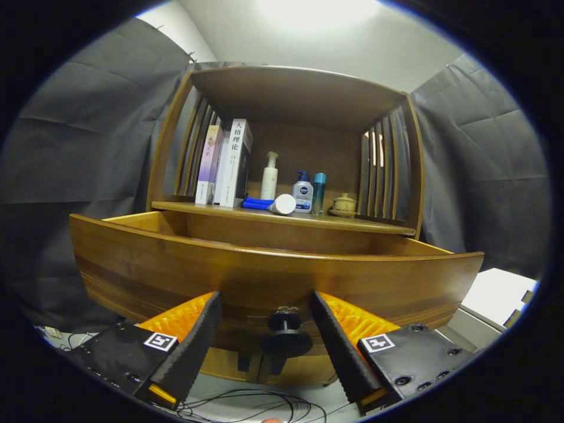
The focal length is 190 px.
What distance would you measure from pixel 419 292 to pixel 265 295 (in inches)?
6.40

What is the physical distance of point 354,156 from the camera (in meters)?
0.662

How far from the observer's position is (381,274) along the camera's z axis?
0.142 m

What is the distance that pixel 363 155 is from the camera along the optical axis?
0.629 meters

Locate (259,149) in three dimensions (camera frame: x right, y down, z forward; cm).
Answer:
(-7.7, -25.7, 65.8)

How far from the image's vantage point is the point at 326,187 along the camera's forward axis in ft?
2.185

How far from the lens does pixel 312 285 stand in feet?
0.459

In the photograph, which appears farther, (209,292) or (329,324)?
(209,292)

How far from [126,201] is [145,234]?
0.798m

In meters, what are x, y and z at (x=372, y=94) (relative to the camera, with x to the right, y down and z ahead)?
(0.240, -0.353, 0.373)

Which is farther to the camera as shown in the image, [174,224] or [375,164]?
[375,164]

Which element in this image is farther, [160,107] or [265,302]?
[160,107]

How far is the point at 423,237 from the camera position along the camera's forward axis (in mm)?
866

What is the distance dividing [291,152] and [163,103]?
0.905m

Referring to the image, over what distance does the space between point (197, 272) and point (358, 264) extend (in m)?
0.129

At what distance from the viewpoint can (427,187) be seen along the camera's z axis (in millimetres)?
925

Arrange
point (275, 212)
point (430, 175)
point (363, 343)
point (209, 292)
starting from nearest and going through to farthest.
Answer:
point (363, 343)
point (209, 292)
point (275, 212)
point (430, 175)

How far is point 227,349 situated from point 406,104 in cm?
63.6

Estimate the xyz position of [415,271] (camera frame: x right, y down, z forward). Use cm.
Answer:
(12.9, 6.4, 14.4)

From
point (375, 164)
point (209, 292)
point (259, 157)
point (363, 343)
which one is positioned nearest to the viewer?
point (363, 343)

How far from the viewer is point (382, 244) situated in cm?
39.1

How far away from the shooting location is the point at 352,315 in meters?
0.100

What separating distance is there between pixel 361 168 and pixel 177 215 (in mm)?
606
